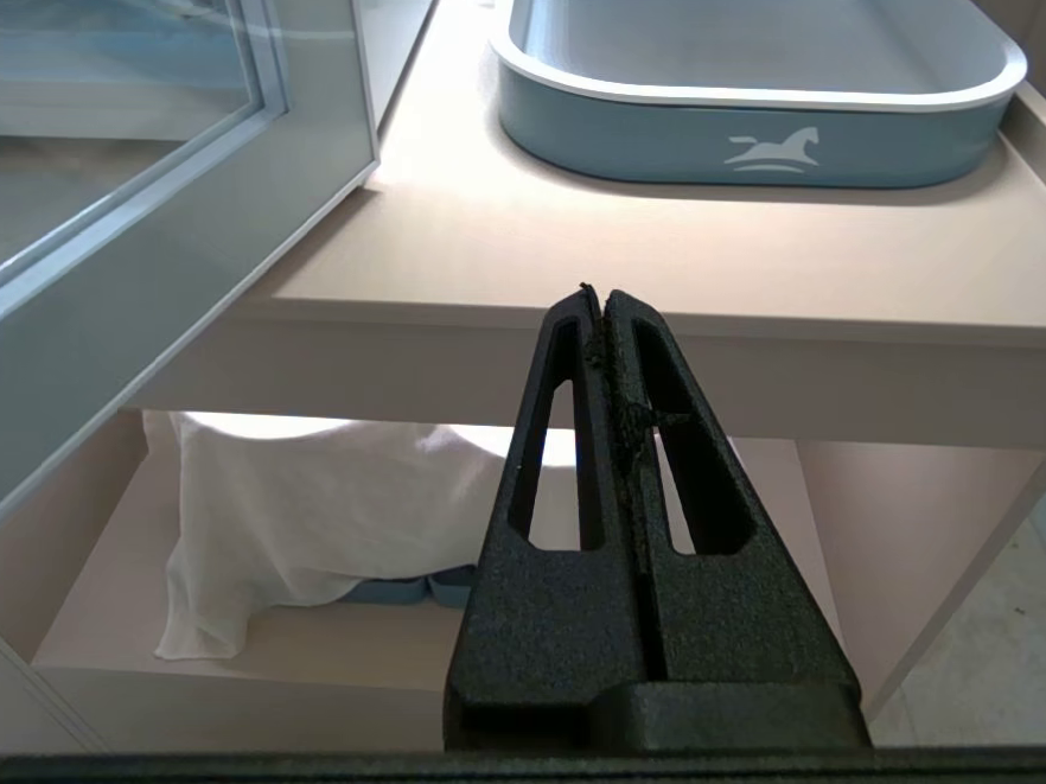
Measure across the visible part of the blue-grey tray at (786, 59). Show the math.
True span ≈ 32.6 cm
Opposite edges: (497, 52), (1024, 65)
Span in the image = √((1024 − 497)² + (65 − 52)²) = 527 px
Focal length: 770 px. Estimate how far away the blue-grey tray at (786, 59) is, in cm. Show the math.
Depth = focal length × true span / span in the image = 770 × 32.6 / 527 = 47.6 cm
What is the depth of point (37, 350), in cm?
27.1
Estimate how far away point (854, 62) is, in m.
0.60
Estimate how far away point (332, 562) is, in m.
0.74
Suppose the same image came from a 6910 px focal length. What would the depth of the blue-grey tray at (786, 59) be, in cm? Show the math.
Depth = focal length × true span / span in the image = 6910 × 32.6 / 527 = 427.4 cm
